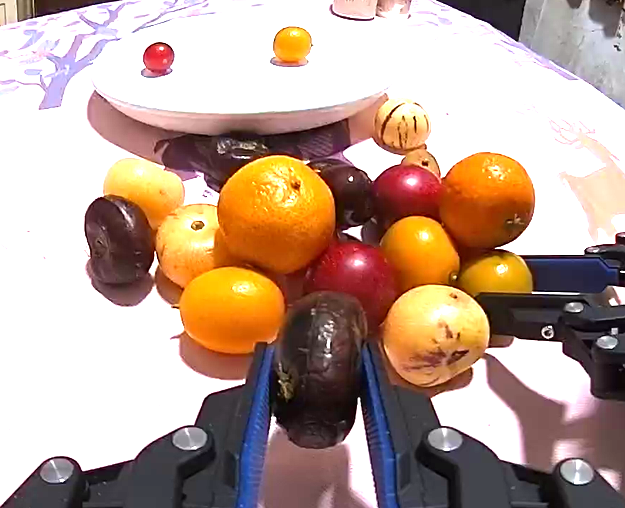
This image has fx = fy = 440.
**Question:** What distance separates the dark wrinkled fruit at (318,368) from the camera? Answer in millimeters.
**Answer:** Roughly 96 millimeters from the viewpoint.

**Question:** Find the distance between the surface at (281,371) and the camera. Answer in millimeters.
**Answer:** Around 100 millimeters.

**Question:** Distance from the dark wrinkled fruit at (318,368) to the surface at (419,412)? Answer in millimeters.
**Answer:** Estimated: 24 millimeters.

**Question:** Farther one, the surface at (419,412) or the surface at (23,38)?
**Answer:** The farther one is the surface at (23,38).

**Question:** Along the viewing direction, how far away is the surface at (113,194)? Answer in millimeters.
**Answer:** Roughly 187 millimeters from the viewpoint.

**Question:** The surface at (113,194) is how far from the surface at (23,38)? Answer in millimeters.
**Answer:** I get 501 millimeters.

